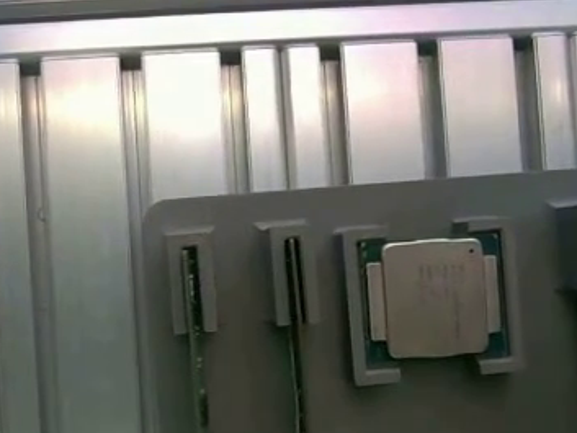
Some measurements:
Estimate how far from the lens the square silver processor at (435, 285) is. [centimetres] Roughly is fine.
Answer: roughly 24 cm
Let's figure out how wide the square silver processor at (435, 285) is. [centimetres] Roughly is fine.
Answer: roughly 4 cm
